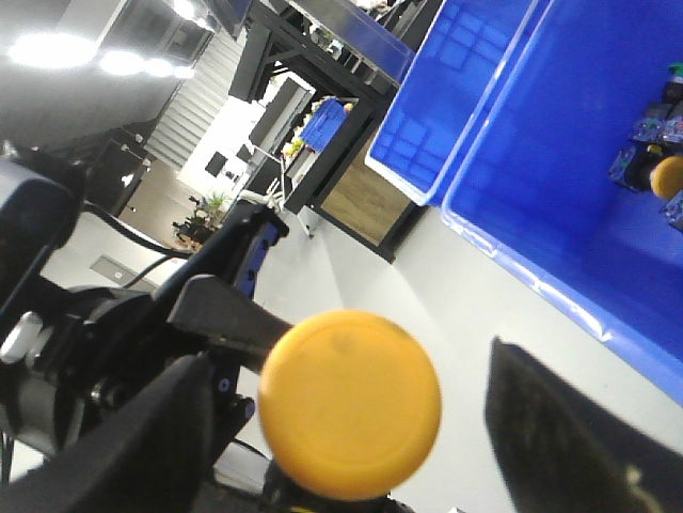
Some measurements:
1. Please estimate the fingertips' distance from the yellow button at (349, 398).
Distance is 12 mm.
